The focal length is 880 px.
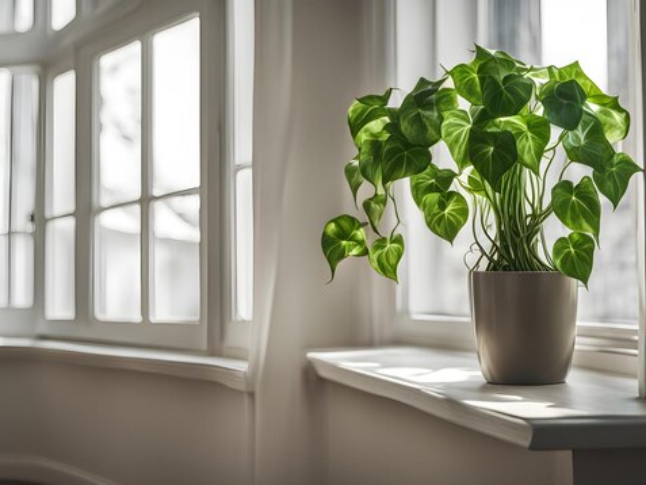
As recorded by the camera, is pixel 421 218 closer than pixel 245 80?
Yes

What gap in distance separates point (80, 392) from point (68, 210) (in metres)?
0.81

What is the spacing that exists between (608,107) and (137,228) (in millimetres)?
2268

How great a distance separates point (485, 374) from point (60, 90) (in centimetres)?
289

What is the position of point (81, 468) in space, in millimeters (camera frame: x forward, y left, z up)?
(3361, 923, -863)

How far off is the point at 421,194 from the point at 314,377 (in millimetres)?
772

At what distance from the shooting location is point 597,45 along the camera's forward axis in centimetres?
155

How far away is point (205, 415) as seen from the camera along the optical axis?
2615mm

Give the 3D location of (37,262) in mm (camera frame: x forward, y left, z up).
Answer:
(3854, 1256, -86)

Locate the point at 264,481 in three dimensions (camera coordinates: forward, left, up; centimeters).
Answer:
(204, 13, -55)

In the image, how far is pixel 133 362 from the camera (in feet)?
9.53

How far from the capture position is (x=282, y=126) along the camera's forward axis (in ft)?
7.00

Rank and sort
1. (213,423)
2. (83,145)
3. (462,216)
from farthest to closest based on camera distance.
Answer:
(83,145), (213,423), (462,216)

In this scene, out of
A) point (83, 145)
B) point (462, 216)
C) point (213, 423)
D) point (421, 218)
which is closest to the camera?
point (462, 216)

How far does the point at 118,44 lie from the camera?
3326mm

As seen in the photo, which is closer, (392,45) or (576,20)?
(576,20)

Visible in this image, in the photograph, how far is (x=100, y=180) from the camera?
3482 mm

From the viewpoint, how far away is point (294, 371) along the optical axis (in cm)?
209

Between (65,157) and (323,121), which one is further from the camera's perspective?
(65,157)

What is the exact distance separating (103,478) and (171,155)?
47.3 inches

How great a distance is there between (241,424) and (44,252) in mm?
1802

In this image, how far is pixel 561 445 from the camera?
1.03 meters

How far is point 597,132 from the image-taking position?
3.98 ft
